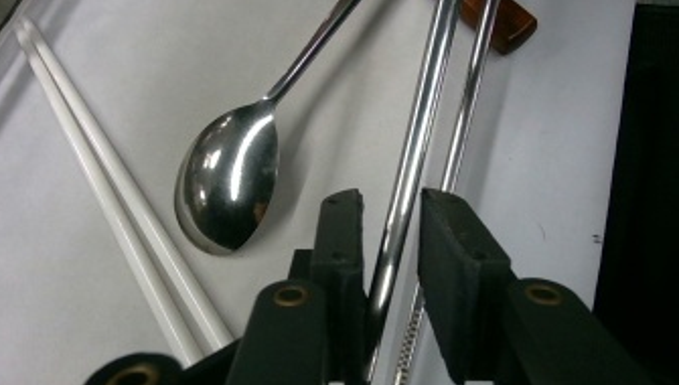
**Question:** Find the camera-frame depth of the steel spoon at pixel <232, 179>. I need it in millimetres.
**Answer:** 146 mm

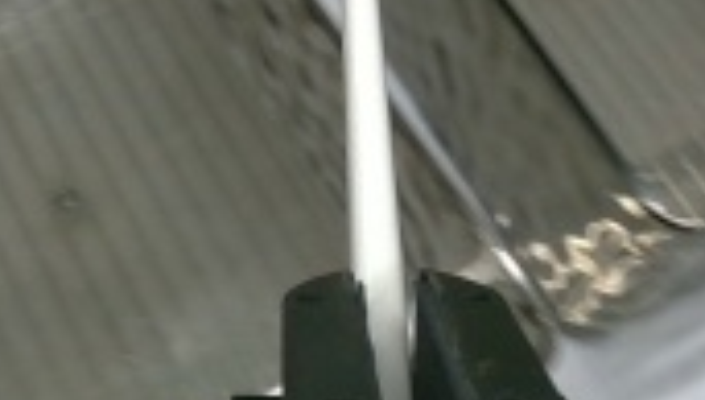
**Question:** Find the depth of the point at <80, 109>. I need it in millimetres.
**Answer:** 301 mm

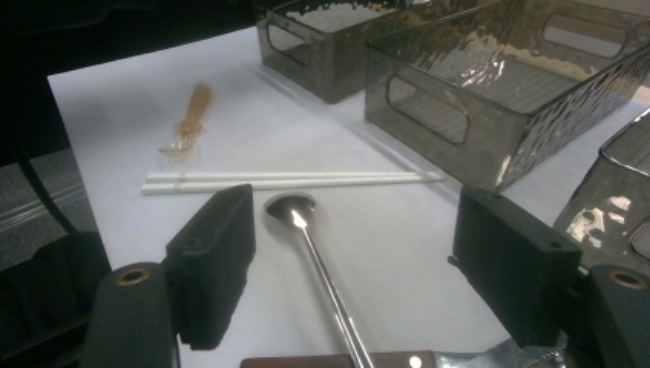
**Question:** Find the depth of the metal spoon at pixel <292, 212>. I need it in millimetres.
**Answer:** 244 mm

